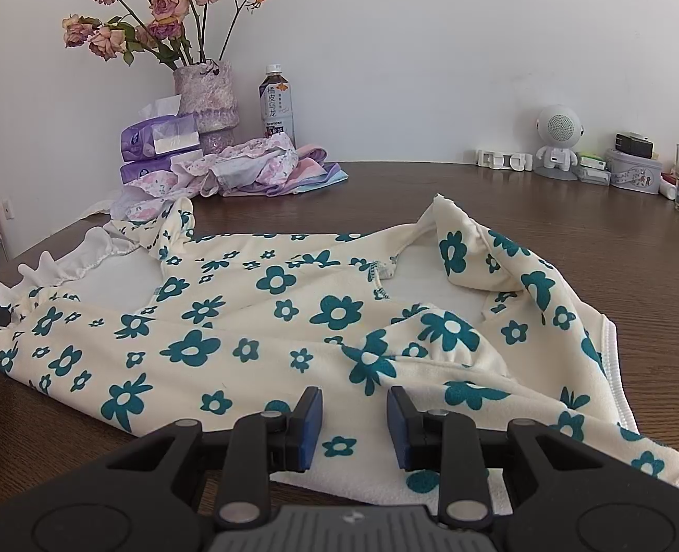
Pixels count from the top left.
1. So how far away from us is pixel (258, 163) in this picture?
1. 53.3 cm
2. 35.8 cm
1.
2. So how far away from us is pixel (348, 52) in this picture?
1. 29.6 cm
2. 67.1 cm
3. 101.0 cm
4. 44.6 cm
2.
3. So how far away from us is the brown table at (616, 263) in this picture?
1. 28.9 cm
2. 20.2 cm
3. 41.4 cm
1.
